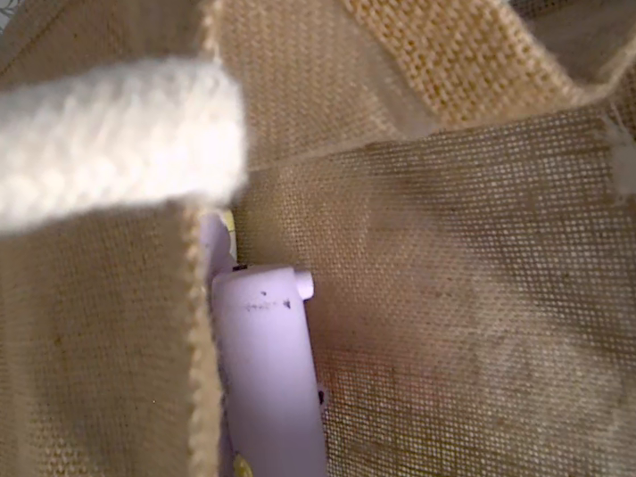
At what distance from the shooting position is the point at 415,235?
0.849ft

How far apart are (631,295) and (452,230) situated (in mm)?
60

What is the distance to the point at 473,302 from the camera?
254mm

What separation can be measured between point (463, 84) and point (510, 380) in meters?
0.154

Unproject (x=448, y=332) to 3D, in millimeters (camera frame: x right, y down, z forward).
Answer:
(49, 34, 260)

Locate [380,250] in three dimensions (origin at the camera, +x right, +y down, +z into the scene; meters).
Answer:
(0.024, 0.004, 0.264)

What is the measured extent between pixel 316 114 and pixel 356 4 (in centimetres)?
4.2

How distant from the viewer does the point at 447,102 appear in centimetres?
13.1

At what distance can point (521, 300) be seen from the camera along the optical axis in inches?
9.58

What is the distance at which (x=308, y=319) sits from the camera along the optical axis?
0.287 metres

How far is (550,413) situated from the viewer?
244 mm

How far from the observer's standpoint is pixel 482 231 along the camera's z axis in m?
0.244

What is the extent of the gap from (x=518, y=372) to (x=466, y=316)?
25mm

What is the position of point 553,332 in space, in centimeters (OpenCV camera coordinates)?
(8.0, 3.0, 23.9)

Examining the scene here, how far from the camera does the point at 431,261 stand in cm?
25.8

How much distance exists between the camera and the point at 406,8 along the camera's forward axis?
10.9 centimetres

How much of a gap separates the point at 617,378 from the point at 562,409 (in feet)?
0.074

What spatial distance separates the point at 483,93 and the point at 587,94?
1.9cm
